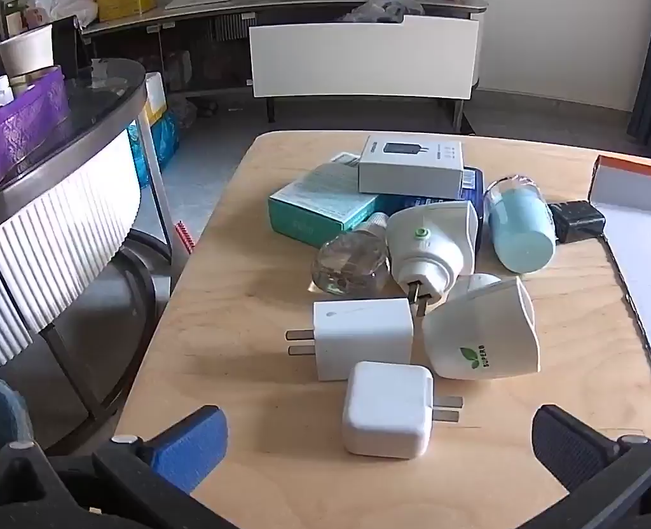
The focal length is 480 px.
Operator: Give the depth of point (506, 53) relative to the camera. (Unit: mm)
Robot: Point (506, 53) sits about 1457 mm away.
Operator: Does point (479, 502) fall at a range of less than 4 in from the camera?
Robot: nope
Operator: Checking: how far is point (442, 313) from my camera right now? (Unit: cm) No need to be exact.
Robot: Roughly 23 cm from the viewpoint.
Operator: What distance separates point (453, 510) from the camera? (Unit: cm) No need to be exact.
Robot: About 18 cm from the camera.
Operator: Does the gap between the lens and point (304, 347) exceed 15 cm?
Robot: yep
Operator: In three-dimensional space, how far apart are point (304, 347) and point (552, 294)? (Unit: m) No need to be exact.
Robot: Somewhere around 0.17 m.
